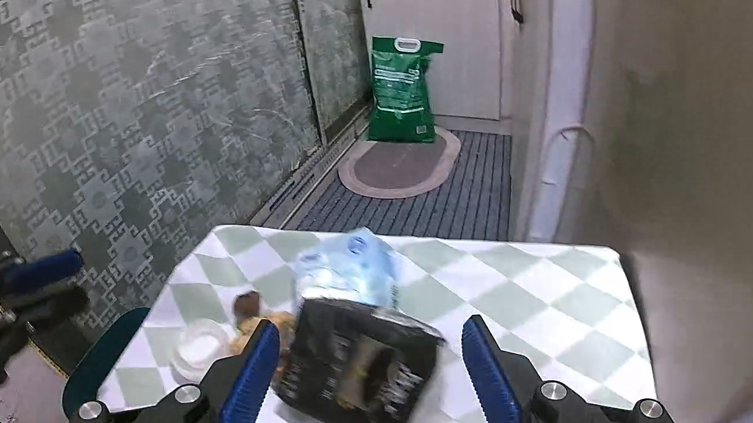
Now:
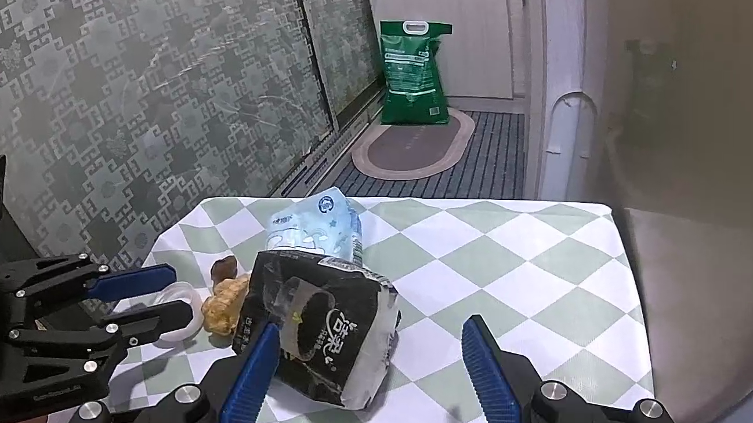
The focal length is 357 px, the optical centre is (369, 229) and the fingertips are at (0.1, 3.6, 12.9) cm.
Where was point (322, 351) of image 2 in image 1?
[382, 400]
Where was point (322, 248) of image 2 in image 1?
[356, 291]
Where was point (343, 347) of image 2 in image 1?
[408, 398]
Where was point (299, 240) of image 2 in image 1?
[330, 281]
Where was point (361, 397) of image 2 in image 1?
out of view
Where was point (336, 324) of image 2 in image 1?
[397, 376]
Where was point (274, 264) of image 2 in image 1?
[324, 314]
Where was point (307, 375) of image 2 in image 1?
out of view
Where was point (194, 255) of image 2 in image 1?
[213, 288]
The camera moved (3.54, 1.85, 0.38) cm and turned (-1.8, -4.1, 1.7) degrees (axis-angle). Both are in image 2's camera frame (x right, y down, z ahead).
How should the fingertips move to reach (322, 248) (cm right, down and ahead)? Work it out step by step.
Match in image 1: (356, 291)
Lens distortion: small
With the camera's turn undone = (356, 291) rotated by (1.8, 4.1, -1.7) degrees = (383, 279)
Disparity in x = 383 - 322 = 61 px
Pixels from centre = 383 - 369 = 14 px
Depth = (focal length × move right - pixels from centre × move ahead) / disparity = (357 × 3.54 - 14 × 0.38) / 61 = (1263.78 - 5.32) / 61 = 1258.46 / 61 = 20.6 cm
Right of the camera = (x - centre x) × depth / focal length = (322 - 369) × 20.6 / 357 = -2.7 cm
Down from the camera = (y - centre y) × depth / focal length = (248 - 229) × 20.6 / 357 = 1.1 cm
From the fingertips = (right, down, depth) - fingertips = (-2.7, 1.1, 20.6) - (0.1, 3.6, 12.9) = (-2.8, -2.5, 7.7) cm
Between the fingers? no
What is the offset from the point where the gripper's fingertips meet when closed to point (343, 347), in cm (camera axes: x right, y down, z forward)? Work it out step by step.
Match in image 1: (408, 398)
Lens distortion: significant, but it mostly cancels in the depth
With the camera's turn undone = (408, 398) rotated by (1.8, 4.1, -1.7) degrees = (438, 385)
Disparity in x = 438 - 343 = 95 px
Pixels from centre = 438 - 369 = 69 px
Depth = (focal length × move right - pixels from centre × move ahead) / disparity = (357 × 3.54 - 69 × 0.38) / 95 = (1263.78 - 26.22) / 95 = 1237.56 / 95 = 13.0 cm
Right of the camera ≈ -1.0 cm
Down from the camera ≈ 4.4 cm
From the fingertips = (right, down, depth) - fingertips = (-1.0, 4.4, 13.0) - (0.1, 3.6, 12.9) = (-1.1, 0.8, 0.1) cm
Between the fingers? yes
